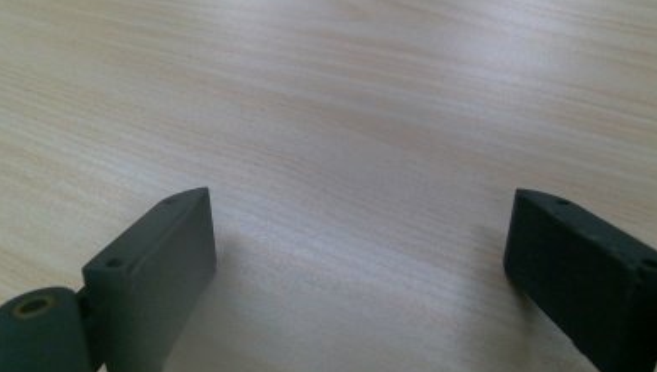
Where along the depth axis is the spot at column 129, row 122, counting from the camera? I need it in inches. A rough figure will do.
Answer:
around 5 in
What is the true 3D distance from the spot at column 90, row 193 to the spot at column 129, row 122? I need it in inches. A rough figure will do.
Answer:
around 1 in
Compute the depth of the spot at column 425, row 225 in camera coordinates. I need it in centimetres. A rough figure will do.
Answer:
around 11 cm
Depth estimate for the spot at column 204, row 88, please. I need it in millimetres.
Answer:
around 133 mm
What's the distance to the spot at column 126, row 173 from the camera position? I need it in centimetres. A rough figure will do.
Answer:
around 12 cm
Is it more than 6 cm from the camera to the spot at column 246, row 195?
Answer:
yes
